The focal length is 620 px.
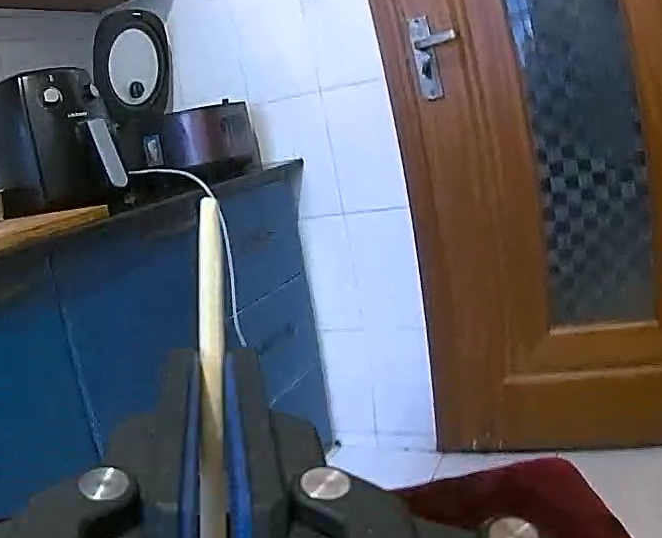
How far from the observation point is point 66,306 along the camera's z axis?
84.4 cm

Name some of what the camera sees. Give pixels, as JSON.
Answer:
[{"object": "white utensil handle", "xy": [212, 316]}]

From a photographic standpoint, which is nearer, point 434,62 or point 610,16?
point 610,16

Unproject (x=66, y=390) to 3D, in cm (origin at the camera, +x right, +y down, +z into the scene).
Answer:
(-38.3, 18.8, 83.6)

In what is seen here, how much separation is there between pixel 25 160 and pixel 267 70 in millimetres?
651

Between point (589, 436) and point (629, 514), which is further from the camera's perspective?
point (589, 436)

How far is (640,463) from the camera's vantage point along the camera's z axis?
127.2 centimetres

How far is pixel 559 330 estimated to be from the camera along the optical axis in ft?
4.373

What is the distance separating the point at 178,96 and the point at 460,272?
86.2cm

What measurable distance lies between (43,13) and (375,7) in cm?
85.4

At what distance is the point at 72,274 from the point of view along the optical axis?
0.857 m

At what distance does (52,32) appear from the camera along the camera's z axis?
4.576 feet

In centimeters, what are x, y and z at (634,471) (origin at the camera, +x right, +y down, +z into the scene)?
(72.2, 47.3, 125.1)

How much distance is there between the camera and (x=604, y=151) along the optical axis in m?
1.200

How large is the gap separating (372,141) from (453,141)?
20.0 cm

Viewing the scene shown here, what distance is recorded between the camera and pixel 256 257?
1333mm

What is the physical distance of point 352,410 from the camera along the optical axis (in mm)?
1626

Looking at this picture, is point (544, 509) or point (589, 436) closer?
point (544, 509)
